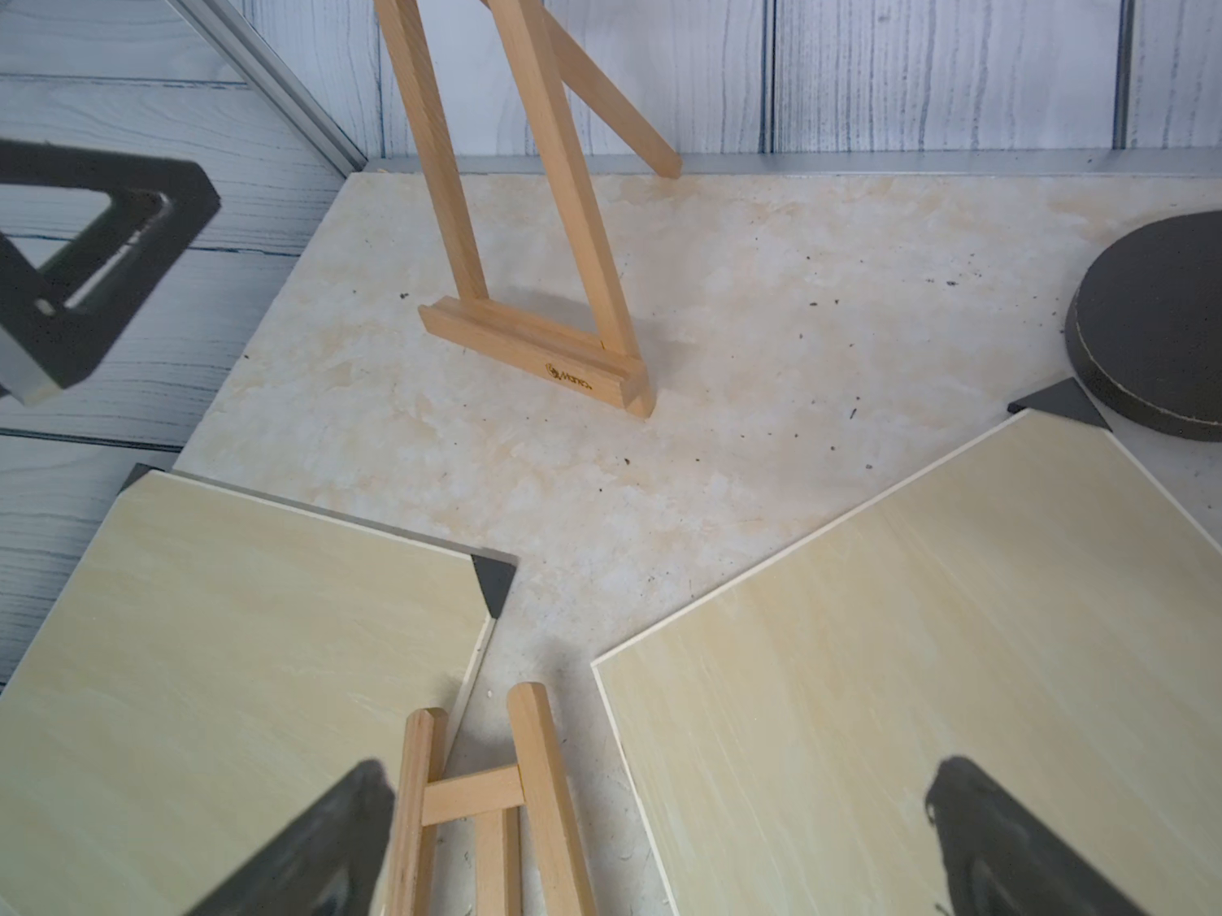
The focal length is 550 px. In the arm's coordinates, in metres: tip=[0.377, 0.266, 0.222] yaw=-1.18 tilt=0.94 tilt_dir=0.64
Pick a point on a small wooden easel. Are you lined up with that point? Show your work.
Small wooden easel: pixel (488, 796)
Spot straight below the gripper: (801, 743)
Gap right in the image ≈ -0.160 m
Gap up in the image ≈ -0.025 m
Image right, in the arm's axes = (cos(yaw), sin(yaw)) = (cos(-1.18), sin(-1.18)) = (0.381, -0.925)
Image up, in the arm's axes = (-sin(yaw), cos(yaw)) = (0.925, 0.381)
Move = gap right × image right + gap up × image up = -0.160 × (0.381, -0.925) + (-0.025) × (0.925, 0.381) = (-0.084, 0.138) m
Target = tip + move = (0.377, 0.266) + (-0.084, 0.138) = (0.293, 0.404) m
Length of the move = √((-0.084)² + 0.138²) = 0.162 m
Lined up (within 0.02 m)? 0.162 ≥ 0.02, so no
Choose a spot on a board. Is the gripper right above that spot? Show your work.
Board: pixel (1019, 619)
Spot straight below the gripper: (801, 743)
Gap right in the image ≈ 0.107 m
Gap up in the image ≈ 0.051 m
Image right, in the arm's axes = (cos(yaw), sin(yaw)) = (cos(-1.18), sin(-1.18)) = (0.381, -0.925)
Image up, in the arm's axes = (-sin(yaw), cos(yaw)) = (0.925, 0.381)
Move = gap right × image right + gap up × image up = 0.107 × (0.381, -0.925) + 0.051 × (0.925, 0.381) = (0.088, -0.080) m
Target = tip + move = (0.377, 0.266) + (0.088, -0.080) = (0.465, 0.186) m
Length of the move = √(0.088² + (-0.080)²) = 0.119 m
Lined up (within 0.02 m)? 0.119 ≥ 0.02, so no
